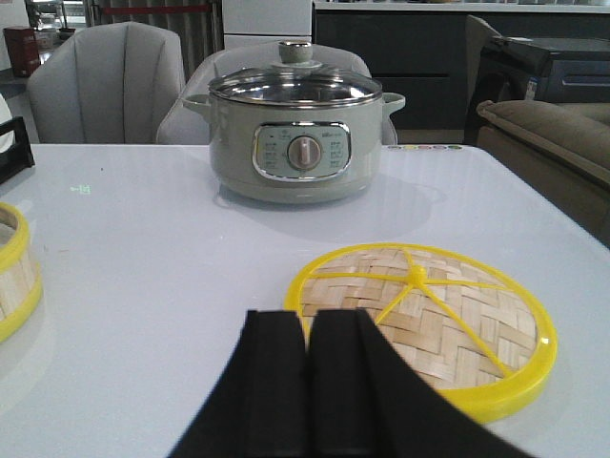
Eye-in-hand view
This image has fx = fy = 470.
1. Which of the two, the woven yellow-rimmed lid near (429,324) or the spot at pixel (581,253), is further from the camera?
The spot at pixel (581,253).
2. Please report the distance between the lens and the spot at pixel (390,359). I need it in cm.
8.8 cm.
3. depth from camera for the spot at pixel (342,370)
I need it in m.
0.090 m.
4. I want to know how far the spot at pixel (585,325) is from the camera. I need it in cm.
41.4 cm.
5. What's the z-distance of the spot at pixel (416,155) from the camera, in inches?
33.2 in.
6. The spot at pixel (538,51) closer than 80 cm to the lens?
No.
